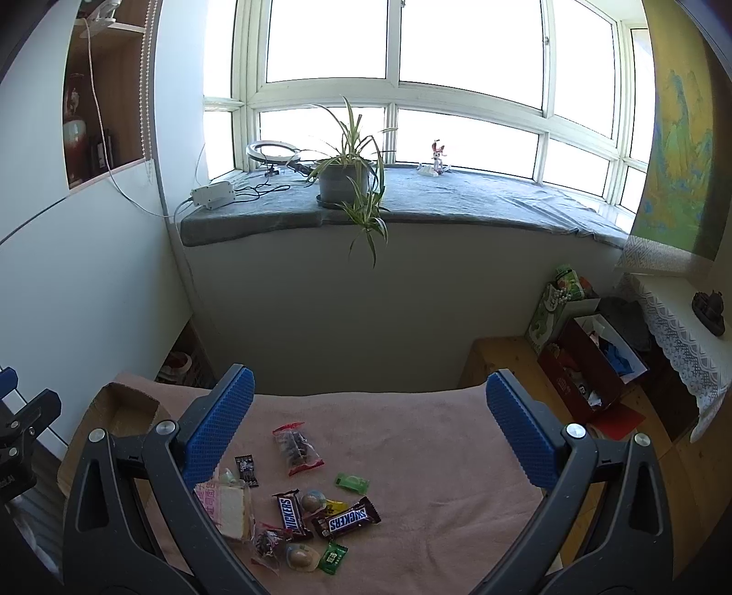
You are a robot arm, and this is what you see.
Operator: How far from the camera would you say the white box seen at (213, 193) is, in cm?
Robot: Roughly 69.1 centimeters.
Operator: Check whether the distance from the camera to the wrapped bread slice seen at (228, 508) is below 11 centimeters. Return a boolean.
Robot: False
Operator: If you measured straight from the white box seen at (213, 193) to the pink cloth-covered table seen at (435, 434) with a ruler, what would you get, in cm?
Robot: Roughly 79.8 centimeters.
Operator: Is the potted plant seen at (345, 176) in excess of 160 centimeters from the lens? Return a boolean.
Robot: False
Operator: How far does the camera sit from the pink cloth-covered table seen at (435, 434), in cm?
Robot: Roughly 38.6 centimeters.
Operator: Please compare the red open box seen at (594, 366) and the green bag seen at (550, 311) and say which is nearer to the camera.
Robot: The red open box.
